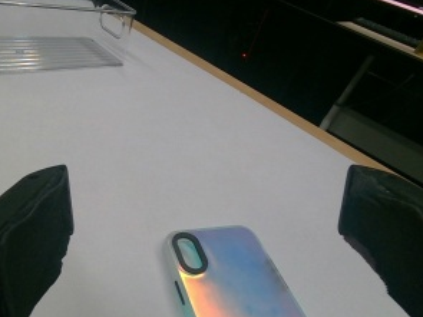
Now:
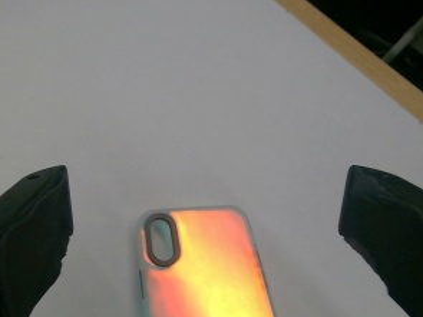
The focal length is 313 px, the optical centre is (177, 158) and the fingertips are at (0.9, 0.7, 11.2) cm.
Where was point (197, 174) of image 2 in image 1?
[204, 203]
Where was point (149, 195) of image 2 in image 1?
[168, 220]
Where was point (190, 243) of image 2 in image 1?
[213, 254]
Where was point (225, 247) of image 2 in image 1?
[243, 257]
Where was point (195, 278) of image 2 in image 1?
[225, 283]
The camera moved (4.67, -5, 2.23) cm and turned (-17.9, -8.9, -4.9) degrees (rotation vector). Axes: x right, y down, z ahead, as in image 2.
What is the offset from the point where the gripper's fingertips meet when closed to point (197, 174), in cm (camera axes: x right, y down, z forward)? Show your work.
Match in image 1: (204, 203)
Lens distortion: small
With the camera's turn undone = (204, 203) rotated by (17.9, 8.9, 4.9) degrees = (255, 109)
Shift in y = 109 − 174 = -65 px
Pixels from centre = 109 − 158 = -49 px
Depth = (focal length × move down − pixels from centre × move ahead) / shift = (313 × (-5) − (-49) × 2.23) / (-65) = (-1565 − (-109.27)) / (-65) = -1455.73 / (-65) = 22.4 cm
Right of the camera = (x − centre x) × depth / focal length = (197 − 177) × 22.4 / 313 = 1.4 cm
Down from the camera = (y − centre y) × depth / focal length = (174 − 158) × 22.4 / 313 = 1.1 cm
From the fingertips = (right, down, depth) − fingertips = (1.4, 1.1, 22.4) − (0.9, 0.7, 11.2) = (0.5, 0.4, 11.2) cm
Between the fingers? no
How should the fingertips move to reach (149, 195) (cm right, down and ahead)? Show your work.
Match in image 1: (168, 220)
Lens distortion: small
With the camera's turn undone = (168, 220) rotated by (17.9, 8.9, 4.9) degrees = (216, 122)
Shift in y = 122 − 195 = -73 px
Pixels from centre = 122 − 158 = -36 px
Depth = (focal length × move down − pixels from centre × move ahead) / shift = (313 × (-5) − (-36) × 2.23) / (-73) = (-1565 − (-80.28)) / (-73) = -1484.72 / (-73) = 20.3 cm
Right of the camera = (x − centre x) × depth / focal length = (149 − 177) × 20.3 / 313 = -1.8 cm
Down from the camera = (y − centre y) × depth / focal length = (195 − 158) × 20.3 / 313 = 2.4 cm
From the fingertips = (right, down, depth) − fingertips = (-1.8, 2.4, 20.3) − (0.9, 0.7, 11.2) = (-2.7, 1.7, 9.1) cm
Between the fingers? no
